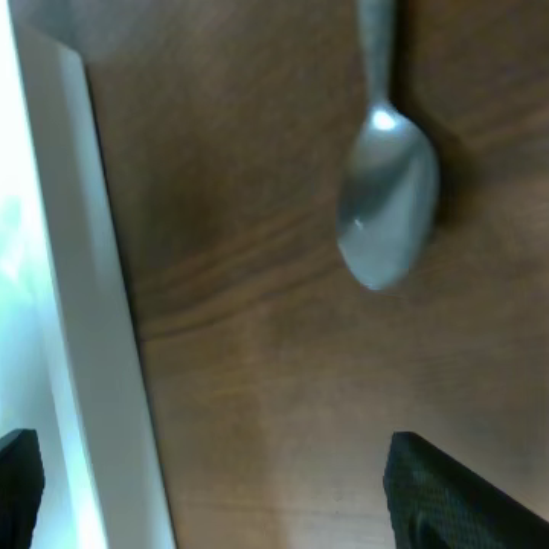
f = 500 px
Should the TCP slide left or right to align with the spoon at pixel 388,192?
right
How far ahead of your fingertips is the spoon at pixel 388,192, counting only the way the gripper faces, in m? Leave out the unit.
0.047
